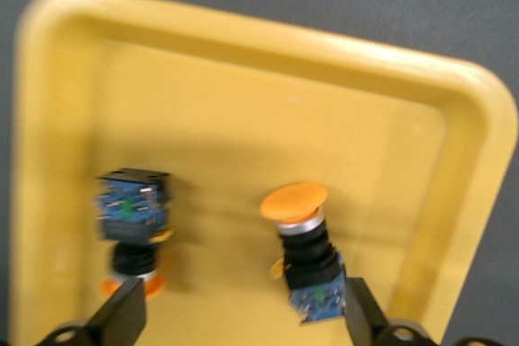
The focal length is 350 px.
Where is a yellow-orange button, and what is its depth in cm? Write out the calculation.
Position in the image: (292, 204)
Endpoints: (260, 210), (326, 197)
Span in the image = sqrt((326 - 260)^2 + (210 - 197)^2) = 67 px
Actual span: about 3.8 cm
Distance from the camera = focal length * actual span / span in the image = 350 * 3.8 / 67 = 19.9 cm
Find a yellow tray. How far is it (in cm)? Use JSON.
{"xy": [242, 106], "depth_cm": 21.4}
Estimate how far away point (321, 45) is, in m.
0.178
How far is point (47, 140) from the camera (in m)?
0.203
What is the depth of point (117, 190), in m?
0.204
